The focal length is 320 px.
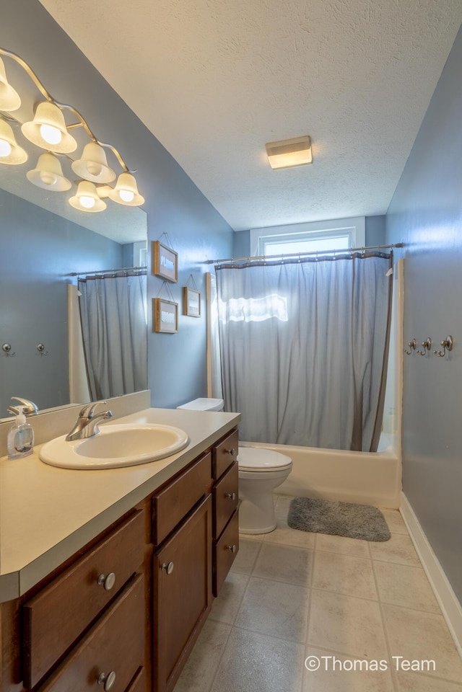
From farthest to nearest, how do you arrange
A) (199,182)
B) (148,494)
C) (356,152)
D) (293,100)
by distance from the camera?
(199,182), (356,152), (293,100), (148,494)

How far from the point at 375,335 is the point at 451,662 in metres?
1.77

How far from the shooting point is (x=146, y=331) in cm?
172

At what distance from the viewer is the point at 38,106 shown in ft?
3.37

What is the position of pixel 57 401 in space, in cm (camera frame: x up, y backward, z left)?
(-20, -115, 63)

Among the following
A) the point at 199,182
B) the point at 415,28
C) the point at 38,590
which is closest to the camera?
the point at 38,590

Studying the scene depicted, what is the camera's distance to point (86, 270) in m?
1.30

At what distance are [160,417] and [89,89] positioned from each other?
1.46 m

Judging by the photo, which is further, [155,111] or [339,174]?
[339,174]

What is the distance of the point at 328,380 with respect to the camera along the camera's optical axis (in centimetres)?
246

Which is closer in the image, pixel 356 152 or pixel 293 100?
pixel 293 100

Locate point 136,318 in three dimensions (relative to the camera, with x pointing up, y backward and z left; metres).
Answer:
(0.14, -1.63, 0.49)

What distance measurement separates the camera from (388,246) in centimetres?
229

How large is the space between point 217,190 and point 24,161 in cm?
167

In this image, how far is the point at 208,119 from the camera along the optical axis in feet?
5.63

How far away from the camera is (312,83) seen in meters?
1.49

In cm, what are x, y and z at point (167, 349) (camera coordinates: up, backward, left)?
(-2, -198, 40)

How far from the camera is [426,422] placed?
1.65 m

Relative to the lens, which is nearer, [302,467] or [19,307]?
[19,307]

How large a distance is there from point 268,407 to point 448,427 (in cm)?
140

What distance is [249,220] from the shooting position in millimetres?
3096

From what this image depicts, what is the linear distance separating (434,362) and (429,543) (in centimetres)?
91

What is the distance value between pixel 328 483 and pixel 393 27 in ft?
8.17
